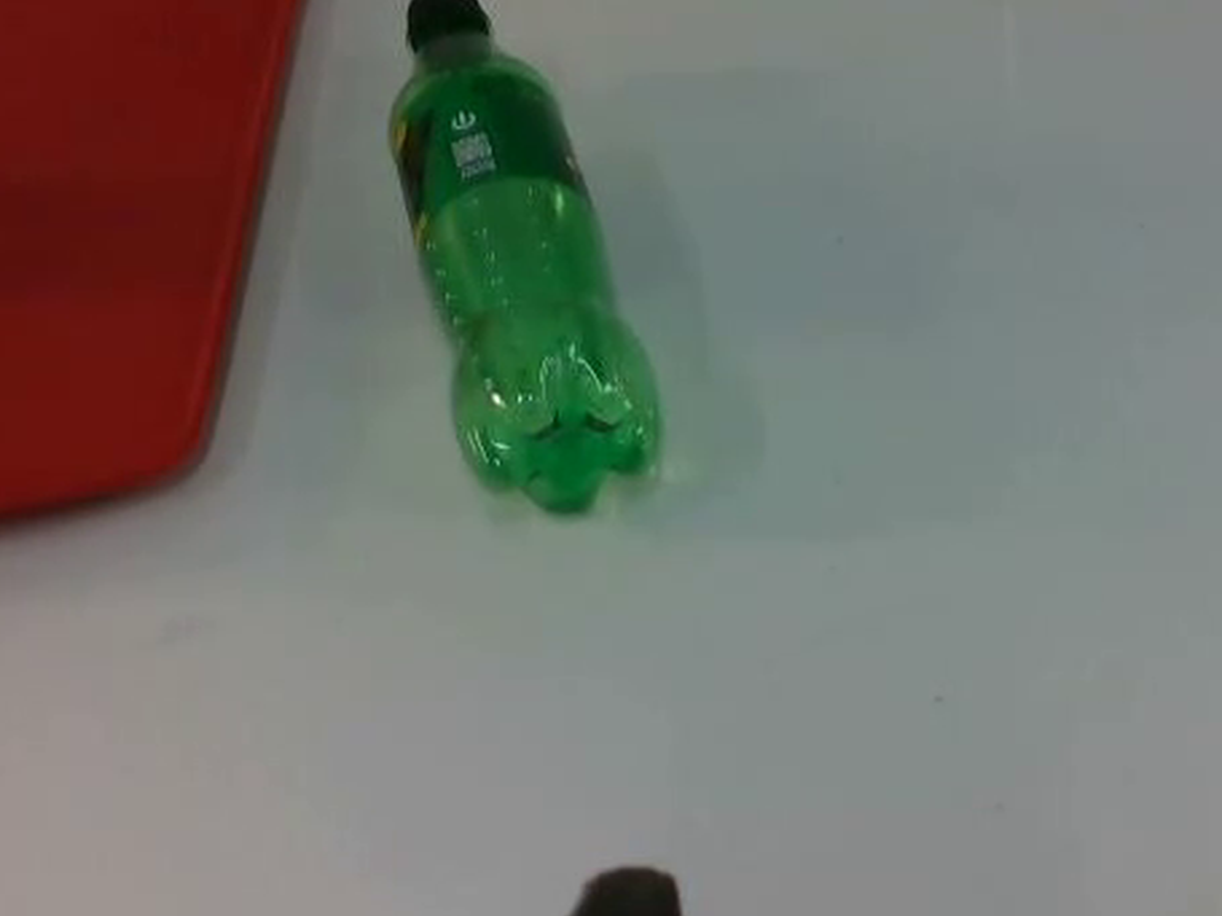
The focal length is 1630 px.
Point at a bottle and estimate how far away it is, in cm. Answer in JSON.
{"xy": [557, 412], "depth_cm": 47.6}
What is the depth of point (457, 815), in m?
0.438
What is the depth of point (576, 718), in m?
0.457
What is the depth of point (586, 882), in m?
0.425
